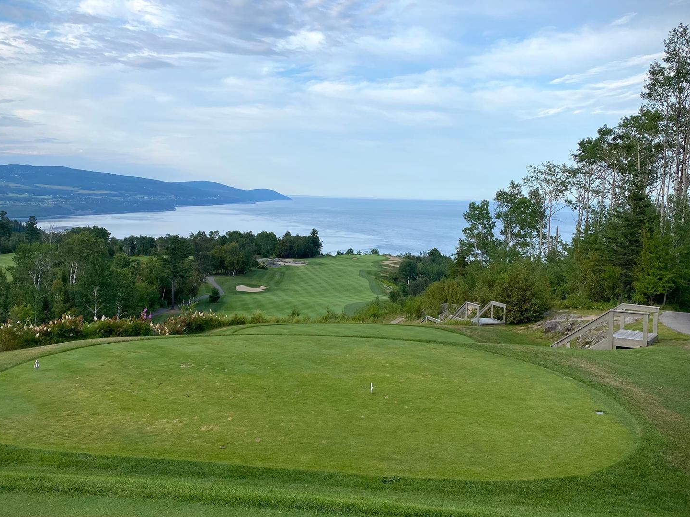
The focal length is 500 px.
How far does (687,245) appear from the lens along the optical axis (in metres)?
28.4

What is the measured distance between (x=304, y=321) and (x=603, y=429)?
14.8 m

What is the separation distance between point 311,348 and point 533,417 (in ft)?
20.1

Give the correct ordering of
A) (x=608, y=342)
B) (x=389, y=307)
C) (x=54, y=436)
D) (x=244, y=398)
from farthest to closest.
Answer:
1. (x=389, y=307)
2. (x=608, y=342)
3. (x=244, y=398)
4. (x=54, y=436)

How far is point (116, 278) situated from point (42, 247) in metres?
12.3

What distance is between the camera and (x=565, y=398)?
950 cm

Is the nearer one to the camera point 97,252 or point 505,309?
point 505,309

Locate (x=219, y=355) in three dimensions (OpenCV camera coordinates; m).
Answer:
(-3.01, 2.33, 11.69)

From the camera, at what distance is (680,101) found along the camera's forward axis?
28.5 metres

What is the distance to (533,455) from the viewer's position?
6.93 m

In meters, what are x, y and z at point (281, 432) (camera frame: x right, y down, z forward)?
(-0.93, 2.54, 7.23)

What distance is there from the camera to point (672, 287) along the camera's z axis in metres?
25.8

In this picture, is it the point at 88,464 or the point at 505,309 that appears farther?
the point at 505,309

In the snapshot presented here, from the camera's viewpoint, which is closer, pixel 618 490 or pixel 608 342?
pixel 618 490

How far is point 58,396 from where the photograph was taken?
8347 mm

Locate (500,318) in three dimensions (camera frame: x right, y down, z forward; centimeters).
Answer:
(713, 279, 2361)

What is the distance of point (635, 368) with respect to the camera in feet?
39.0

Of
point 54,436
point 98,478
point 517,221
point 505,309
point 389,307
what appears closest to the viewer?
point 98,478

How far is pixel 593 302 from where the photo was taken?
26860 millimetres

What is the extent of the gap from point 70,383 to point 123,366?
137cm

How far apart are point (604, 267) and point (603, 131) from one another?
14.6 metres

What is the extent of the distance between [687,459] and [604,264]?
75.5 feet

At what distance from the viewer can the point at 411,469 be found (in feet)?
20.7
